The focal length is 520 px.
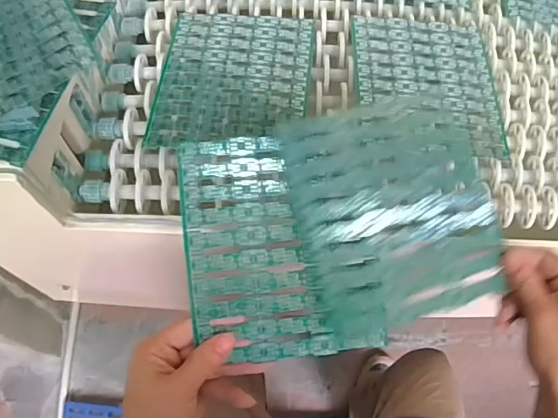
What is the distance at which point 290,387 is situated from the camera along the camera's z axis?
1254mm

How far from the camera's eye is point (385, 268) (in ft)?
1.229

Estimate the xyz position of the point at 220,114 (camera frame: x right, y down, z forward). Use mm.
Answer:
(-54, -88, 475)

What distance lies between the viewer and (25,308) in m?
1.087

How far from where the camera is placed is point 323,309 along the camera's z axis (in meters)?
0.376

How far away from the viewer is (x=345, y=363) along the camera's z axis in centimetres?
126.7

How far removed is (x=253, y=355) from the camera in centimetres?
37.2

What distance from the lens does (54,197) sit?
1.354 ft

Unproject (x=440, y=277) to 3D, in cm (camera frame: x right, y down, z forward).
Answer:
(11.9, 5.0, 37.0)

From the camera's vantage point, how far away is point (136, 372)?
1.134 ft

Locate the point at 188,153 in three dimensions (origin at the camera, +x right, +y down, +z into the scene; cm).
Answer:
(-6.8, -4.3, 39.0)

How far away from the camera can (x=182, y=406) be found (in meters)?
0.339
